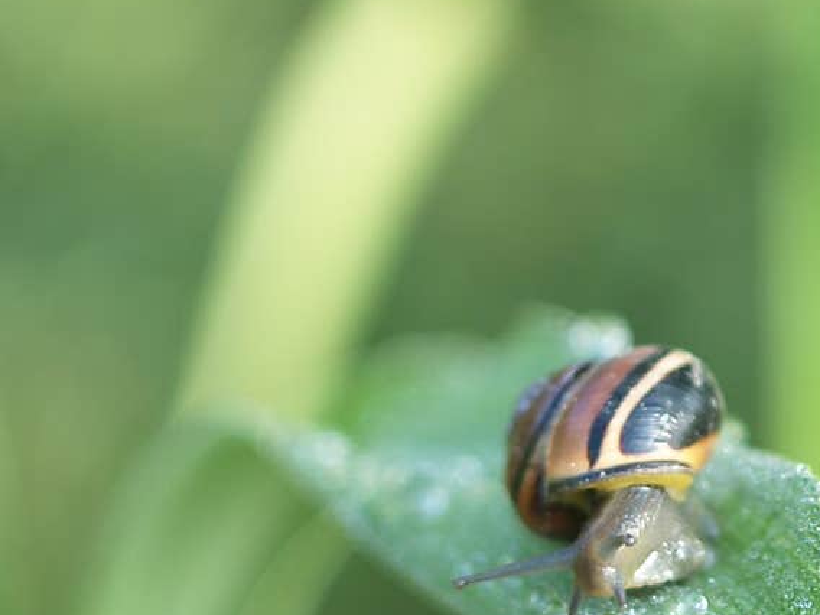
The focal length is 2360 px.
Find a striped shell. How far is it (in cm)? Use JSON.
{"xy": [611, 435], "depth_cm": 19.1}
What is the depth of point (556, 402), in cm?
19.3
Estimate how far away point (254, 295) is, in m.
0.276
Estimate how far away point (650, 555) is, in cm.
18.8
